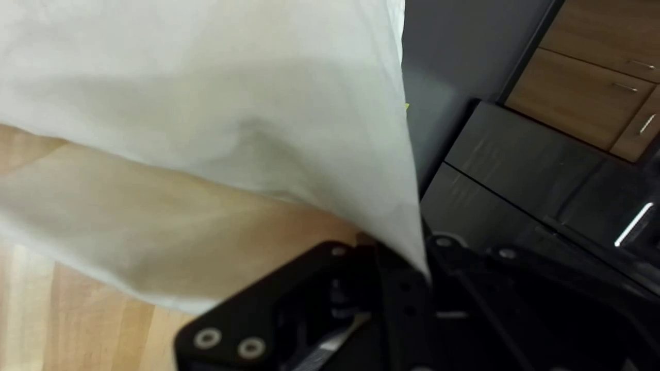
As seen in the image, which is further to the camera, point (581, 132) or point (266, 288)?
point (581, 132)

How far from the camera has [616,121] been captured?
5.550 feet

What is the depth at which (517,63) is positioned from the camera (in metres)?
2.049

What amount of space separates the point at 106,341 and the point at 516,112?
2081 mm

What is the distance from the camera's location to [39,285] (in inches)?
10.75

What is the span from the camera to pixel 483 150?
6.497ft

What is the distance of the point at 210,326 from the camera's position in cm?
8.6

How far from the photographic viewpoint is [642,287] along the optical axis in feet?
4.827

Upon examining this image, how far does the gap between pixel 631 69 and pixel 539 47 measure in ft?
1.413

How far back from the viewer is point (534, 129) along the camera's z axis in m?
1.821

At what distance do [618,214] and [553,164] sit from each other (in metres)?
0.328

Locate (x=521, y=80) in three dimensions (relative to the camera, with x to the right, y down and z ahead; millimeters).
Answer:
(1018, -560, 2017)

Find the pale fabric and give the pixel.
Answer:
(288,102)

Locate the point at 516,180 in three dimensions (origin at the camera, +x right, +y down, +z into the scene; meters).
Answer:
(0.912, -0.024, 1.847)

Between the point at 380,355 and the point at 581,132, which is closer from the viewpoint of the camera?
the point at 380,355

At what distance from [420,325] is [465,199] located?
6.757ft

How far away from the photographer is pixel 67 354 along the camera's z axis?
31.5 cm

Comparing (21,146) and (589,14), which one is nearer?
(21,146)
